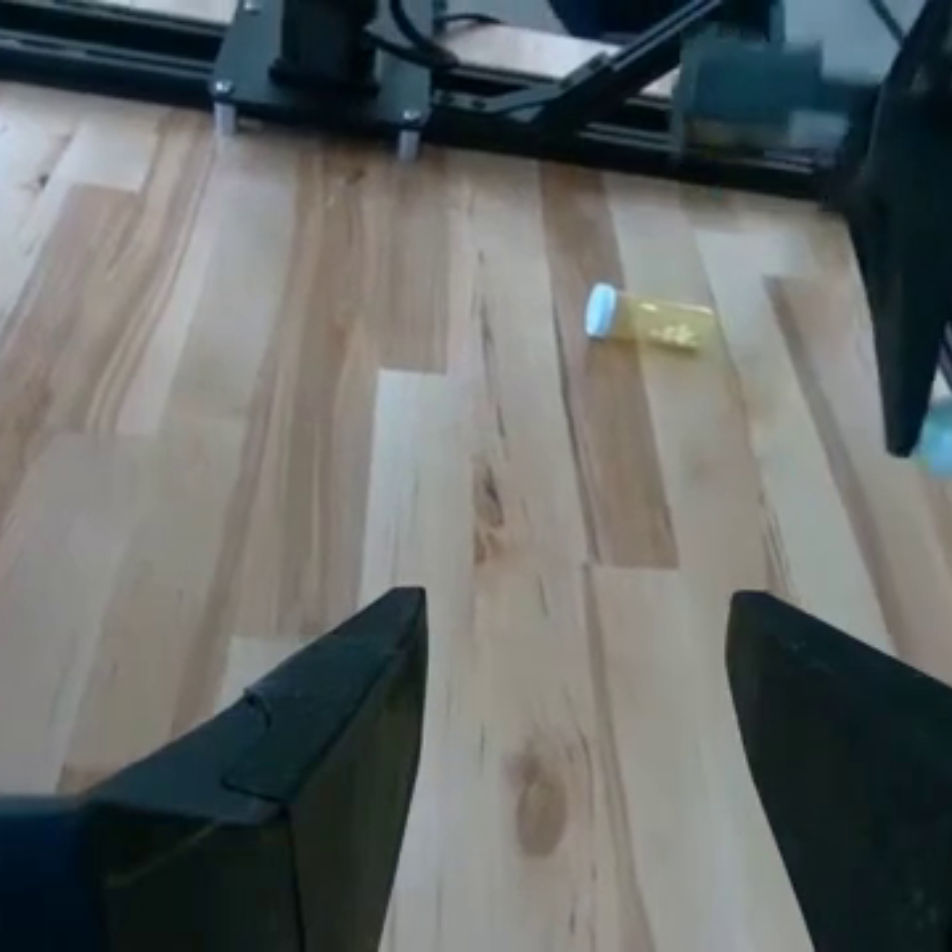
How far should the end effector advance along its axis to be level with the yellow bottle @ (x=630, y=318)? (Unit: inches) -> Around 13.6 in forward.
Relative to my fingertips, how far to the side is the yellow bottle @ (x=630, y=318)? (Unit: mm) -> Should be 47 mm to the right.
